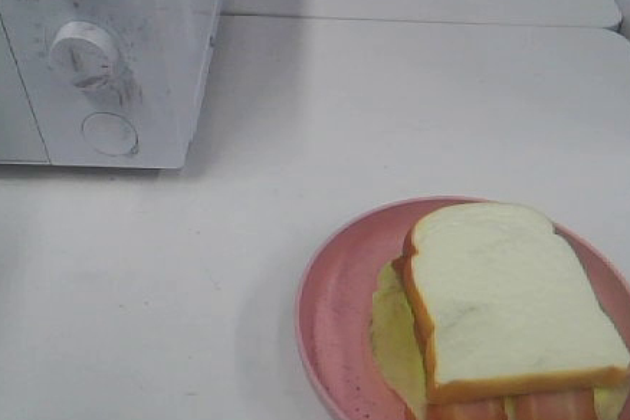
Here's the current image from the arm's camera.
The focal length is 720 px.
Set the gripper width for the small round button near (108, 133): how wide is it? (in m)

0.035 m

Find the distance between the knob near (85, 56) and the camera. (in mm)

427 mm

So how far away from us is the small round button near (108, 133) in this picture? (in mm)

488 mm

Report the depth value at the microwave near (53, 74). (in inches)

17.8 in

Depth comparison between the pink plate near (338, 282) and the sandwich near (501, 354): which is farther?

The pink plate

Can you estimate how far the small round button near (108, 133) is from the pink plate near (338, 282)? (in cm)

18.9 cm

